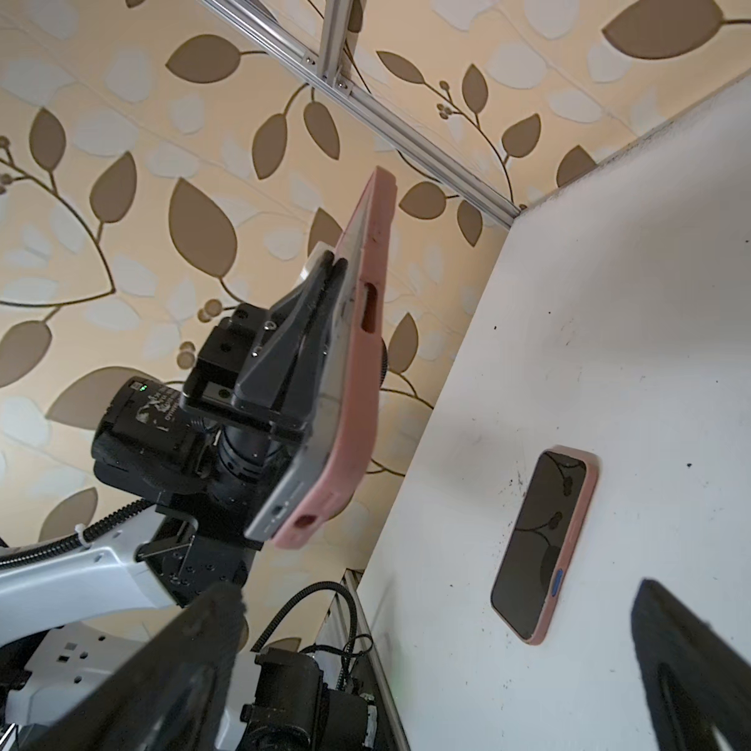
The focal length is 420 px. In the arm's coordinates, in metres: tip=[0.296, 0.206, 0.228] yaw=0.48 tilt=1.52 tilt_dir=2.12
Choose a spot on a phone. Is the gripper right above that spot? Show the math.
Phone: at (282, 504)
Where the gripper would land: right of the image
Error right in the image ≈ -0.025 m
Error up in the image ≈ 0.028 m
Image right, in the arm's axes = (cos(yaw), sin(yaw)) = (cos(0.48), sin(0.48)) = (0.887, 0.462)
Image up, in the arm's axes = (-sin(yaw), cos(yaw)) = (-0.462, 0.887)
Move = error right · image right + error up · image up = -0.025 · (0.887, 0.462) + 0.028 · (-0.462, 0.887) = (-0.035, 0.013) m
Goal = tip + move = (0.296, 0.206) + (-0.035, 0.013) = (0.261, 0.219) m
Length of the move = √((-0.035)² + 0.013²) = 0.037 m
Lined up (within 0.02 m)? 0.037 ≥ 0.02, so no
